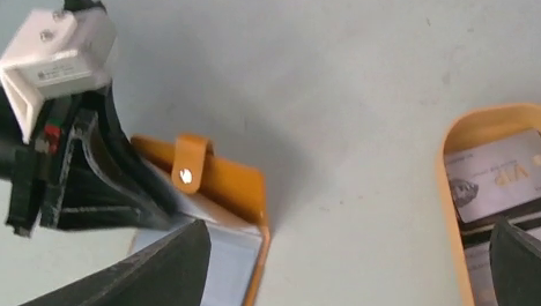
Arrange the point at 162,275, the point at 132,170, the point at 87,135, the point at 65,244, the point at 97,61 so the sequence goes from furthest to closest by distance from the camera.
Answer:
the point at 65,244
the point at 132,170
the point at 87,135
the point at 97,61
the point at 162,275

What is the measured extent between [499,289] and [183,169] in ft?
0.825

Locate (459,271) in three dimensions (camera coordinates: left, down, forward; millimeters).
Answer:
(-136, 86, 342)

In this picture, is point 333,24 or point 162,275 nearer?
point 162,275

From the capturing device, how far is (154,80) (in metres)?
0.452

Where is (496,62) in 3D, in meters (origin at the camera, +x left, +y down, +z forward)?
(-0.193, -0.078, 0.405)

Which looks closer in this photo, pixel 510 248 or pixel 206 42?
pixel 510 248

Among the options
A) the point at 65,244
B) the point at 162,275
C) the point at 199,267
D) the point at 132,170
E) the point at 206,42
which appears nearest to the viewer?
the point at 162,275

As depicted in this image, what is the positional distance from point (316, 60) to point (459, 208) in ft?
0.572

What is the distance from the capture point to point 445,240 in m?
0.371

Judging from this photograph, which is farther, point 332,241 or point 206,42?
point 206,42

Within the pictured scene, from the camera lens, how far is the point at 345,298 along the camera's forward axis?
0.372 metres

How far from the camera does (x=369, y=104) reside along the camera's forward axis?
16.26 inches

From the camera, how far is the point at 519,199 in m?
0.355

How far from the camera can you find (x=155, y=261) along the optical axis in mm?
113

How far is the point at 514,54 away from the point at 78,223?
0.367 meters

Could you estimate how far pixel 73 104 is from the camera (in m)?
0.305

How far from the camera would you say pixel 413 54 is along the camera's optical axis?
0.419m

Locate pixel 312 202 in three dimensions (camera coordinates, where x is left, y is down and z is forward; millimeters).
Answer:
(-34, 40, 398)

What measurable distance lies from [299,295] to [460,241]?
0.422 ft

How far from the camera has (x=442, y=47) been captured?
16.40 inches

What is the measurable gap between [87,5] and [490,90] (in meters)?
0.302

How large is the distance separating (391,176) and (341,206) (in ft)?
0.154
